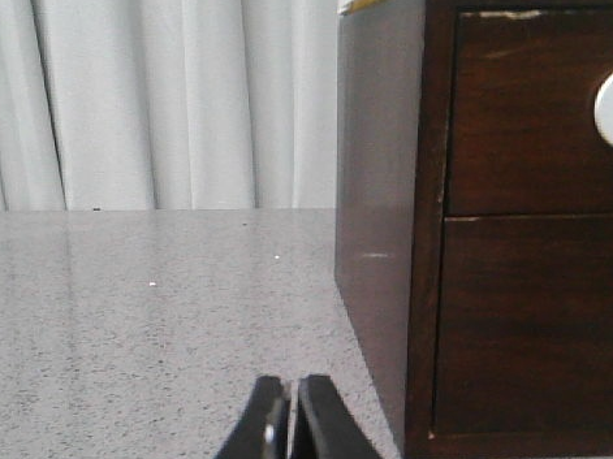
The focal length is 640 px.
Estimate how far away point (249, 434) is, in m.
0.090
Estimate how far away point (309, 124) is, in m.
0.747
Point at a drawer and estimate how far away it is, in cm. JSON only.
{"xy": [530, 154], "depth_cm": 26.1}
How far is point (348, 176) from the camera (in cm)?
45.4
